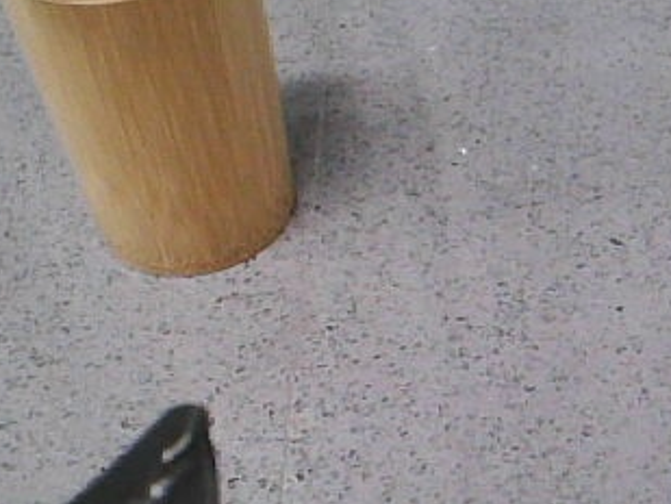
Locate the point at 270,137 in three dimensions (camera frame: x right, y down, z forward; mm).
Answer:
(-24, -42, 393)

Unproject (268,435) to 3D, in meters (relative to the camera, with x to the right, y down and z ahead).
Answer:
(-0.022, 0.062, 0.371)

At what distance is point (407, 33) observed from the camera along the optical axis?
515 mm

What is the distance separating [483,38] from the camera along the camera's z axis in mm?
507

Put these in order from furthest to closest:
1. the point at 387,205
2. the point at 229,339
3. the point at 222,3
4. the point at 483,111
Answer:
the point at 483,111 > the point at 387,205 > the point at 229,339 > the point at 222,3

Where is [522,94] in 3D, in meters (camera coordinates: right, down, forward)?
(0.084, -0.071, 0.476)

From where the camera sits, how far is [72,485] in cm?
36.7

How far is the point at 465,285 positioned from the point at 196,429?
11.88 inches

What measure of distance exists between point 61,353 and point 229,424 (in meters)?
0.07

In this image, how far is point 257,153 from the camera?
39.0 centimetres

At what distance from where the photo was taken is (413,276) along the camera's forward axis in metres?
0.41

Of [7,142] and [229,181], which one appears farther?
[7,142]

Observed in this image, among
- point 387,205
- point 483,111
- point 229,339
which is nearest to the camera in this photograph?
point 229,339

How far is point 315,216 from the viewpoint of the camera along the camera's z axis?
43.6 centimetres

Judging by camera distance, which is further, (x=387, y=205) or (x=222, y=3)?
(x=387, y=205)

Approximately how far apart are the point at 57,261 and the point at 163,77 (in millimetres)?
120

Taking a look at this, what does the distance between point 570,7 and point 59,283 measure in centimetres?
27.3

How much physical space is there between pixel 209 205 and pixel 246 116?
38 millimetres

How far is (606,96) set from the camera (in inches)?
18.47

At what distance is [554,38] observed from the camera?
50.2 cm

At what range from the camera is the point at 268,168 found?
40.0 cm

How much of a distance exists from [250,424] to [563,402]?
10.7cm

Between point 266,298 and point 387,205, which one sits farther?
point 387,205
